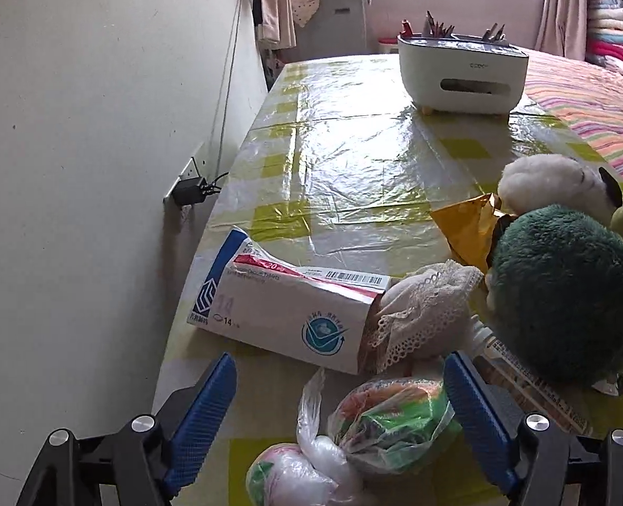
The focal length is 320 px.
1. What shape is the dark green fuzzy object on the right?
It is roughly round, like a ball.
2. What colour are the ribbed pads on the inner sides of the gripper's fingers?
Dark blue
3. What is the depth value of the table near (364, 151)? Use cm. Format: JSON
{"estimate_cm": 38.2}
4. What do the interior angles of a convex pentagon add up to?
The interior angles of a convex pentagon add up to 540 degrees.
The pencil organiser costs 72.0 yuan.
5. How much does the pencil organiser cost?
The pencil organiser costs 72.0 yuan.
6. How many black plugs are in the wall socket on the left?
One
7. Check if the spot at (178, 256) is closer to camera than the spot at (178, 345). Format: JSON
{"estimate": false}
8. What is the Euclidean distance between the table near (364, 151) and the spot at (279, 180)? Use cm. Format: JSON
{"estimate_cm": 11.1}
